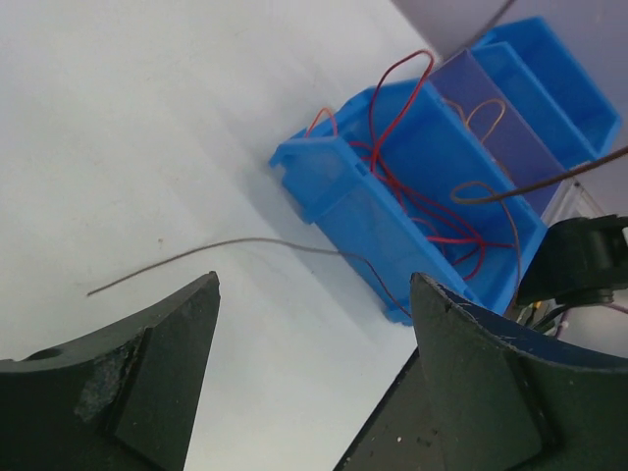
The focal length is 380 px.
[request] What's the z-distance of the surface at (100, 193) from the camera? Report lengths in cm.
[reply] Around 32.1 cm.
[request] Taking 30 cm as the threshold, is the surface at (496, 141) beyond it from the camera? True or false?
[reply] True.
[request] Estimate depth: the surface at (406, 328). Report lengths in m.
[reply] Around 0.413 m.
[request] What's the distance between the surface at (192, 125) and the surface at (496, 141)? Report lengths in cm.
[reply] Around 42.2 cm.
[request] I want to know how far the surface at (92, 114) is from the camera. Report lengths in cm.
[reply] Around 34.1 cm.
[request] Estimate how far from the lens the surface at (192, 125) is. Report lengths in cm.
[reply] Around 38.1 cm.
